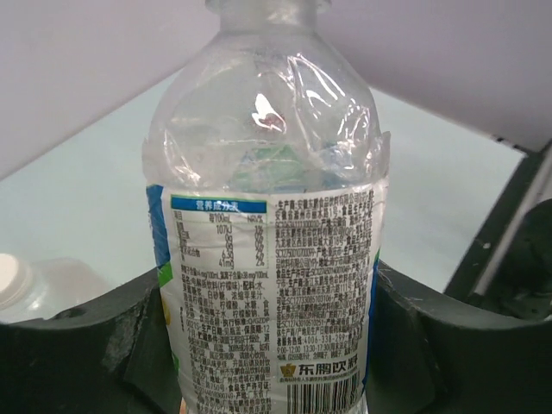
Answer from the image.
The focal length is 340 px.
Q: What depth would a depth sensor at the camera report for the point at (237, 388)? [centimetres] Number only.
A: 8.8
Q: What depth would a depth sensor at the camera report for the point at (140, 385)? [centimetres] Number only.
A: 8.0
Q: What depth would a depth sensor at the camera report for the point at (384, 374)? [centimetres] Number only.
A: 9.4
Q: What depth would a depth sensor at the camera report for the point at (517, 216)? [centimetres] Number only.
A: 50.5
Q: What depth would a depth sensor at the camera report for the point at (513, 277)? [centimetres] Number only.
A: 44.1
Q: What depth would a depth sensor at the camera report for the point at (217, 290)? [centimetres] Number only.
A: 8.2
